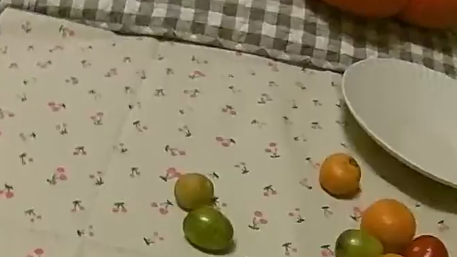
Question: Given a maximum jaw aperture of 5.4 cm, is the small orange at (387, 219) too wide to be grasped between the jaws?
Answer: no

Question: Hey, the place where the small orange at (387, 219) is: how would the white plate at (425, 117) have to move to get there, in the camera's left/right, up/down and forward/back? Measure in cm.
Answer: left 9.3 cm, then down 10.4 cm, then back 16.0 cm

